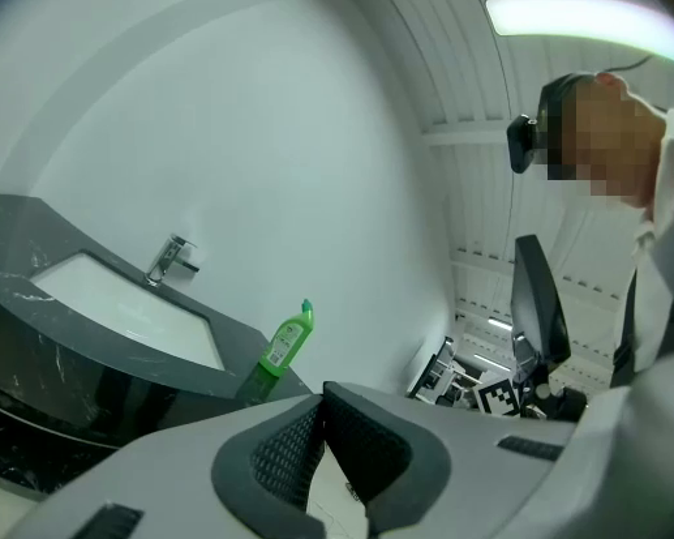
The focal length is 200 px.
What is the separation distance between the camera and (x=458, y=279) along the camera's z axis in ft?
10.558

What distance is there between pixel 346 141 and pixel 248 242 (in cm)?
71.5

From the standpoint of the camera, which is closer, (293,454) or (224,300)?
(293,454)

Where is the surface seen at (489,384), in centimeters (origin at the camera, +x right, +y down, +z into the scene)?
(21.3, 15.1, 20.8)

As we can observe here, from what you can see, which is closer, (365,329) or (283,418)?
(283,418)

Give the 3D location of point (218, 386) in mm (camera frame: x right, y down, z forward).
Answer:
(-215, 211, 283)

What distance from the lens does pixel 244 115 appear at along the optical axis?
593 millimetres

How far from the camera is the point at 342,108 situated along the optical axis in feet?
2.877

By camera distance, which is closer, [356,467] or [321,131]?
[356,467]

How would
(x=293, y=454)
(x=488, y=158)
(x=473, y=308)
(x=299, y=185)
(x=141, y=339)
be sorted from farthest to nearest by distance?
(x=473, y=308), (x=488, y=158), (x=299, y=185), (x=141, y=339), (x=293, y=454)

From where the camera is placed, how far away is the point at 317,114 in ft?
2.607

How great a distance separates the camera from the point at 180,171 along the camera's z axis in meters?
0.507

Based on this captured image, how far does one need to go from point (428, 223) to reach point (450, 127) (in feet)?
2.833

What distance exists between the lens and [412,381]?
308.6 cm

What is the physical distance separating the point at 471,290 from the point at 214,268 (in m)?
3.917

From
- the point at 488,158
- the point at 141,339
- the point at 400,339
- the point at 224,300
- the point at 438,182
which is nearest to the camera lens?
the point at 141,339

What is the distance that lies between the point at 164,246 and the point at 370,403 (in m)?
0.689

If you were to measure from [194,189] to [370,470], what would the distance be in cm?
78.7

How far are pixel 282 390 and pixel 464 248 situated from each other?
2927 mm

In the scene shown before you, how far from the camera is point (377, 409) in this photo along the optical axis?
74mm

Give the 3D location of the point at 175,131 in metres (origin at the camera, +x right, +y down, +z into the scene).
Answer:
(-0.505, -0.465, 0.454)

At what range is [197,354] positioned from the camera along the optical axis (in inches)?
13.99

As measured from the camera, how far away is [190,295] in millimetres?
616
